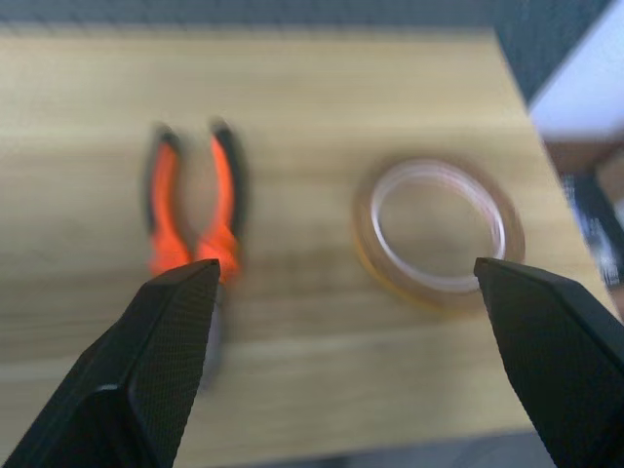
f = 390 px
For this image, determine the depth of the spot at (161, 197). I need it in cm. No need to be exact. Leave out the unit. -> 21
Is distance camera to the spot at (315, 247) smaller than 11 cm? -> no
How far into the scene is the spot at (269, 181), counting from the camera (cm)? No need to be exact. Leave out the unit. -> 22
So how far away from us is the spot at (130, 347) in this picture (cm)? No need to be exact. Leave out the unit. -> 6
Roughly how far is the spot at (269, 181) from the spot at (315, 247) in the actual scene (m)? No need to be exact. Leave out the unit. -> 0.05
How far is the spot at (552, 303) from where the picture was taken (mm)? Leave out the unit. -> 72
